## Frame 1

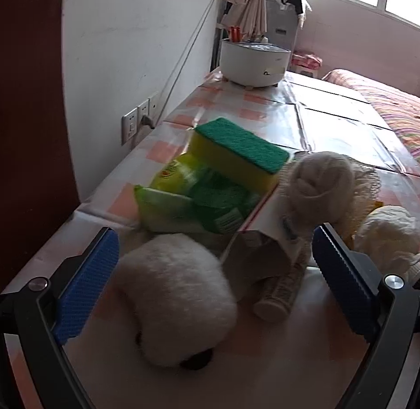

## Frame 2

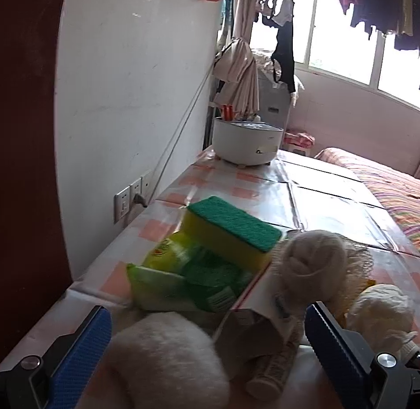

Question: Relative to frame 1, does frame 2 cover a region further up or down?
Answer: Up

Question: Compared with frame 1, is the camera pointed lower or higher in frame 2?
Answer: Higher

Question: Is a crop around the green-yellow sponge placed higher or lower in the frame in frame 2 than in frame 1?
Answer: Lower

